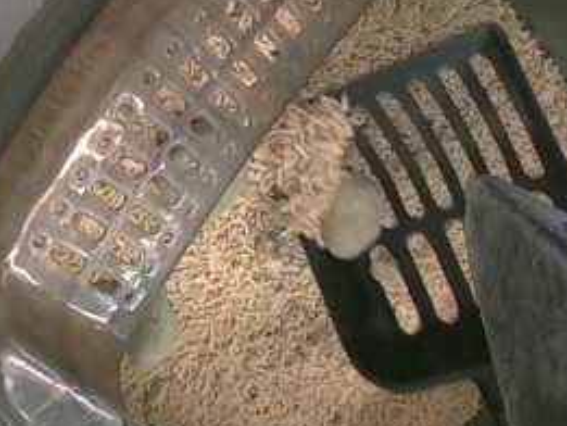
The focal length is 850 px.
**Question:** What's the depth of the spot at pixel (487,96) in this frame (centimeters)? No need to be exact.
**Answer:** 29 centimeters from the camera.

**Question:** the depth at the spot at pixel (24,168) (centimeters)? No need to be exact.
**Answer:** 21 centimeters or so.

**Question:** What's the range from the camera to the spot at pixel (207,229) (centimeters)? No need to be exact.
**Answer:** It's about 30 centimeters away.

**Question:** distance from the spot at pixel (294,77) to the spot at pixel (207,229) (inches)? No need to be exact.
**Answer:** roughly 3 inches

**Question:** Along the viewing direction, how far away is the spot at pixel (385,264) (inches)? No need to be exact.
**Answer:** Estimated at 13 inches.

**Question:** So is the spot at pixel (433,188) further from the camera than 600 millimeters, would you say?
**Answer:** No.

